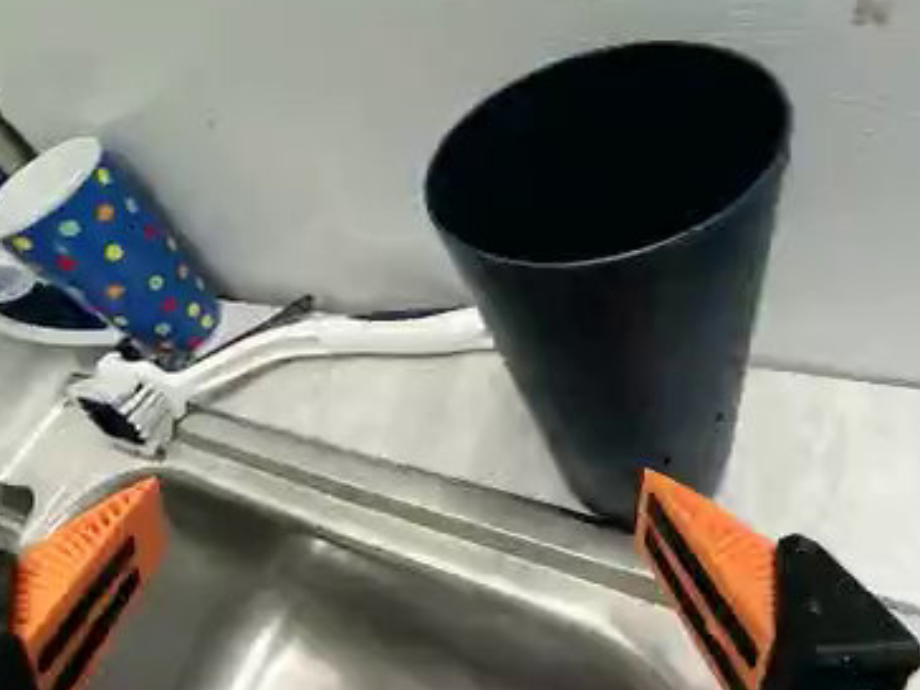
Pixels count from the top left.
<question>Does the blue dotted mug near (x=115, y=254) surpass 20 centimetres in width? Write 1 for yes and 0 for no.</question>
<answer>0</answer>
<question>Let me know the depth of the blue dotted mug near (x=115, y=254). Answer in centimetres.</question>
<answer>Approximately 37.4 centimetres.</answer>
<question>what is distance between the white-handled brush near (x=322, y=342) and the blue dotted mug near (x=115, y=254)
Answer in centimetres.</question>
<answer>I get 14.0 centimetres.</answer>
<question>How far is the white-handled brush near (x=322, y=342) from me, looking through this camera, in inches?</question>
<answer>It's about 14.7 inches away.</answer>
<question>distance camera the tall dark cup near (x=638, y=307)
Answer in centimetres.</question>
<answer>Roughly 14.5 centimetres.</answer>
